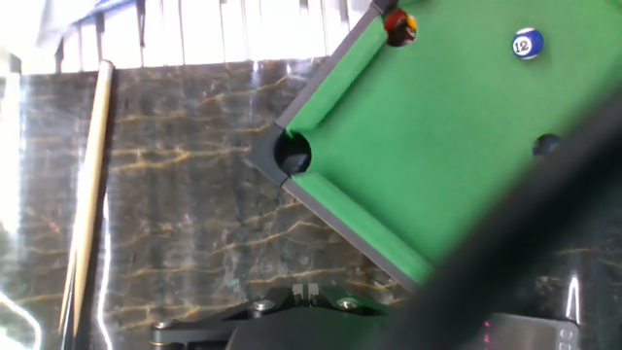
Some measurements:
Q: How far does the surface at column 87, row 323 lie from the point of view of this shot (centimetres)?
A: 40.4 cm
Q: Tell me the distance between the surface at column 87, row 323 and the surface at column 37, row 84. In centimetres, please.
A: 22.9 cm
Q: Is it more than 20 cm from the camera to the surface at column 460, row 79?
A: yes
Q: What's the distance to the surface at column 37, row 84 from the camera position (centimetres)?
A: 41.7 cm
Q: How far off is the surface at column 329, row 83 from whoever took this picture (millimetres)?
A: 363 mm
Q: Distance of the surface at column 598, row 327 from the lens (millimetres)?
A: 432 mm
